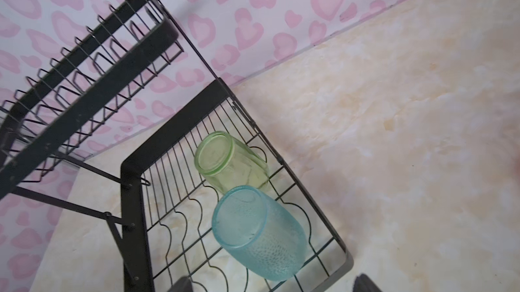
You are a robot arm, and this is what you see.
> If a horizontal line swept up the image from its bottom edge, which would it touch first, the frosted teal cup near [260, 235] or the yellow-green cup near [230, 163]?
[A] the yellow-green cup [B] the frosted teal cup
B
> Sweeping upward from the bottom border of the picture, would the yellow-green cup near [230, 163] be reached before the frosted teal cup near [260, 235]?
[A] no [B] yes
A
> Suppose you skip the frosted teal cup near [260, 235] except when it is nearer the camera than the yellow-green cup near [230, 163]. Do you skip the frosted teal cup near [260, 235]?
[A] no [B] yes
A
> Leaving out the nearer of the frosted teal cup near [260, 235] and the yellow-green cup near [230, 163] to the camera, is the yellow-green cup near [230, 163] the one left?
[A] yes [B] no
A
